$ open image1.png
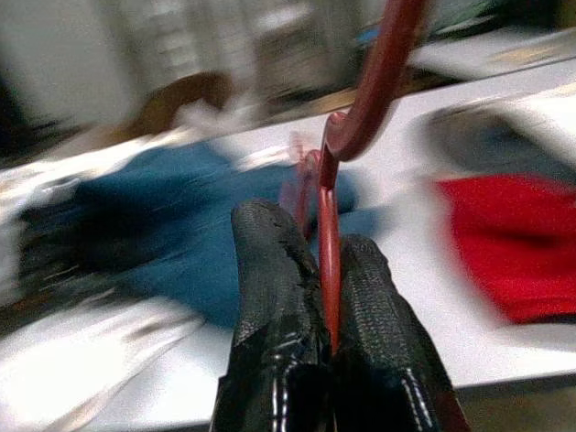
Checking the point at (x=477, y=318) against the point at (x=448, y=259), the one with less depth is the point at (x=477, y=318).
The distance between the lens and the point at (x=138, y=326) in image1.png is 31.8 centimetres.
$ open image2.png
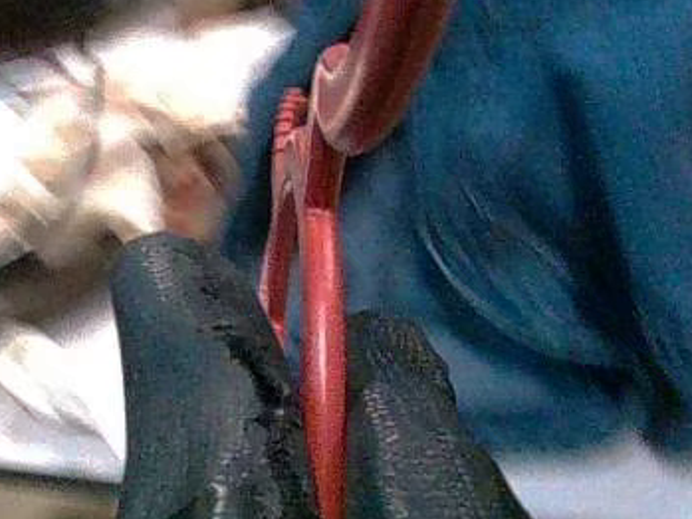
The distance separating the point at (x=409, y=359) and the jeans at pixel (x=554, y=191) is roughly 21.3 centimetres.
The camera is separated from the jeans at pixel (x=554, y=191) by 28.0 centimetres.
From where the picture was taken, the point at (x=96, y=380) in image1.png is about 28.2 centimetres away.
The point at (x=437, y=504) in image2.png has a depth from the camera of 6.3 centimetres.
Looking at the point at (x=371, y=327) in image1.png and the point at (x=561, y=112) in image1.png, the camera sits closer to the point at (x=371, y=327) in image1.png.
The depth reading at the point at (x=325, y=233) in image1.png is 7.8 centimetres.
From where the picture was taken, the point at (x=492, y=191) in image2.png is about 28.7 centimetres away.
